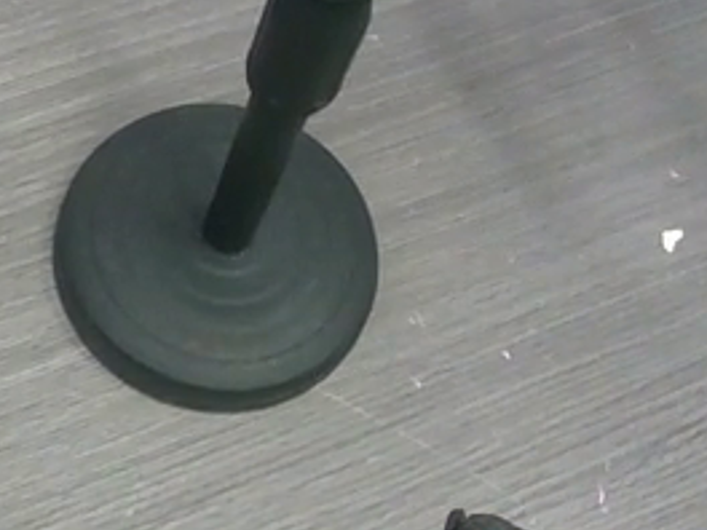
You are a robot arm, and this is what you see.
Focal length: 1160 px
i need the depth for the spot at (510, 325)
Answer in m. Looks like 0.419 m.
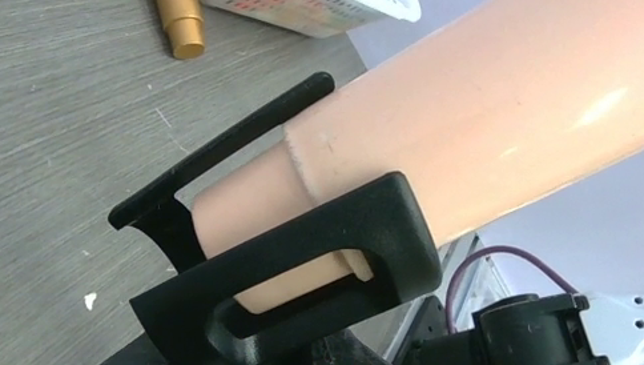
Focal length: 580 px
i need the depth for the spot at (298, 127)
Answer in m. Looks like 0.090 m.
